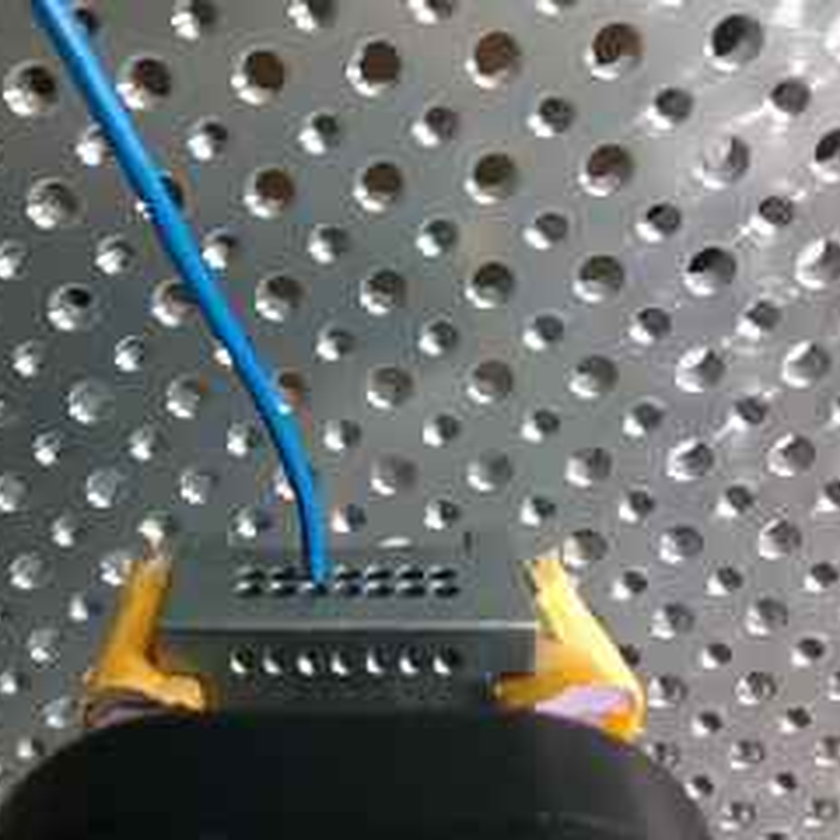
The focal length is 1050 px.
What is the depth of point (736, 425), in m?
0.213
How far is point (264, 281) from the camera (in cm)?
20.0
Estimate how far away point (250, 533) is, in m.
0.228
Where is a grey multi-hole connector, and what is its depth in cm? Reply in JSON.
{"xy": [400, 635], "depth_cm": 11.3}
